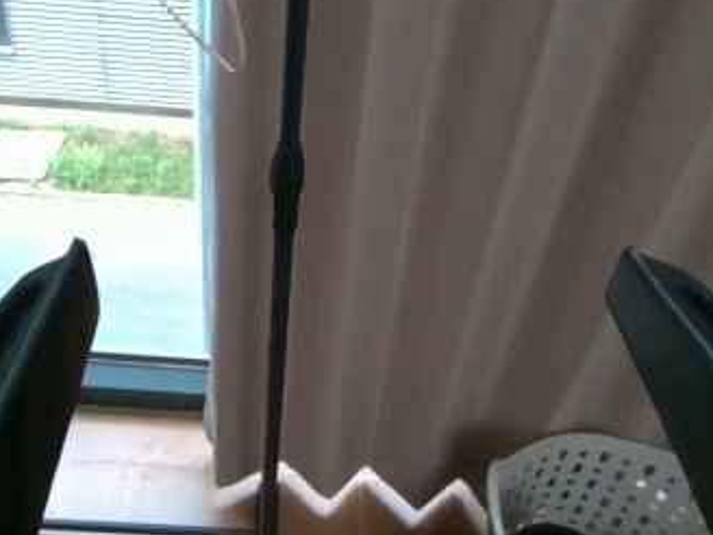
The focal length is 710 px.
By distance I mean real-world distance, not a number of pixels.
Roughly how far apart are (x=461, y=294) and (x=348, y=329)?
171 millimetres

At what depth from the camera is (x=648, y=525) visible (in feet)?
3.704

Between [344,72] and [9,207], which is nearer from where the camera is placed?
[344,72]

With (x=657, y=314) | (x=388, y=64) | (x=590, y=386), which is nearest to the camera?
(x=657, y=314)

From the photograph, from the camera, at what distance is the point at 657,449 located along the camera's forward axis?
1.097 metres

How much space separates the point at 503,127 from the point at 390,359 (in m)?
0.421

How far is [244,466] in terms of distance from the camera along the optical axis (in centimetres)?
125.8

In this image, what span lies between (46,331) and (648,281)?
0.453 ft

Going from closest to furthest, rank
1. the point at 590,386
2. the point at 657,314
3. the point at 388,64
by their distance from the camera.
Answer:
the point at 657,314 < the point at 388,64 < the point at 590,386

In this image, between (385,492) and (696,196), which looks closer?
(696,196)

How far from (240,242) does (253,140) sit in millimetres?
155

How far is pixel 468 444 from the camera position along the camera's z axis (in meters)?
1.214

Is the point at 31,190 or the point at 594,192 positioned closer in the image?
the point at 594,192

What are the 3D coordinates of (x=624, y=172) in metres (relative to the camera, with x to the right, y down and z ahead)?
(0.318, -0.111, 0.867)

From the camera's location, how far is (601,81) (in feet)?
2.587

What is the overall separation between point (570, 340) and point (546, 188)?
26.3 centimetres

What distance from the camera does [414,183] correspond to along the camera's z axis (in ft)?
2.911

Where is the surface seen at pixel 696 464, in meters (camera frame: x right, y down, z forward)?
(0.068, 0.040, 0.144)

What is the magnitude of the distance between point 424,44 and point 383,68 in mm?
51

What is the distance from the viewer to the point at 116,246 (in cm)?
131.4

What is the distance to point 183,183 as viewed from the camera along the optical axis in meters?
1.248

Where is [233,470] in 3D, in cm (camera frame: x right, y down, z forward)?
(-22.6, 37.4, 125.6)

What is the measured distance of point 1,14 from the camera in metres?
1.031
